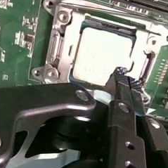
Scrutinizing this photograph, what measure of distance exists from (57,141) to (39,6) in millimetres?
134

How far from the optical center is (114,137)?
0.091 m

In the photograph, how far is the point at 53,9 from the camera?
0.693 feet

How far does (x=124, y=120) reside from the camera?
0.108 meters

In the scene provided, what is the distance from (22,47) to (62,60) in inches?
1.33

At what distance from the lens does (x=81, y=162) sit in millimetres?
85

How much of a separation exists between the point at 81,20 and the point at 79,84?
0.053 m

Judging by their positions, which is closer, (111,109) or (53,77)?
(111,109)

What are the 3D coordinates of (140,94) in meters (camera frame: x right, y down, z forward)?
(0.029, 0.006, 0.144)

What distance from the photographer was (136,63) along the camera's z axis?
21.9 centimetres

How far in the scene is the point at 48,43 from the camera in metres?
0.223

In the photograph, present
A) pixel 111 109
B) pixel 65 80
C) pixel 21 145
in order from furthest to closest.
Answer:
pixel 65 80, pixel 111 109, pixel 21 145

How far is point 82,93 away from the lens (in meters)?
0.117

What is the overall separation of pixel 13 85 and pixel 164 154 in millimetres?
171

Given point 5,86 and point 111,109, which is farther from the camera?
point 5,86

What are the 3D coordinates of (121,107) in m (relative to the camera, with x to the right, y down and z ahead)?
(0.017, 0.010, 0.121)

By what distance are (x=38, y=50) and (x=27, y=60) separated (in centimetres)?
1.2

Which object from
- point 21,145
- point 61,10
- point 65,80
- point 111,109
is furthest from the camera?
point 65,80

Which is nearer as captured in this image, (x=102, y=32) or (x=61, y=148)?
(x=61, y=148)

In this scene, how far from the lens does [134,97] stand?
0.459ft

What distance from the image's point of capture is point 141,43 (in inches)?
8.34

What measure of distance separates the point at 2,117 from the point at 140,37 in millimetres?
151

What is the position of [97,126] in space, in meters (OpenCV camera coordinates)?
(0.006, 0.017, 0.114)
